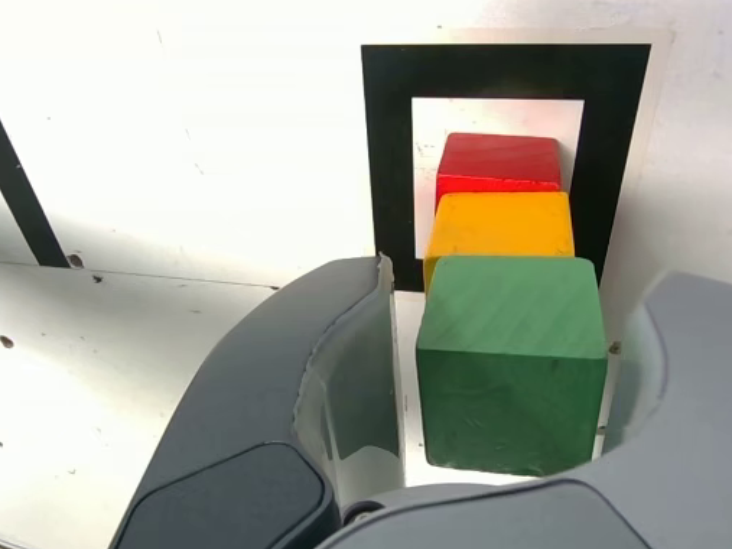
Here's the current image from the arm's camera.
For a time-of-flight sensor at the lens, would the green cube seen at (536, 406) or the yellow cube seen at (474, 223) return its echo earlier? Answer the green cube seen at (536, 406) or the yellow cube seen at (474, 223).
the green cube
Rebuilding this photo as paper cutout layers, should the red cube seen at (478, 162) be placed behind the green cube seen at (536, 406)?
yes
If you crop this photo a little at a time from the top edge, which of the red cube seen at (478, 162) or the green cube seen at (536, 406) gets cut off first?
the red cube
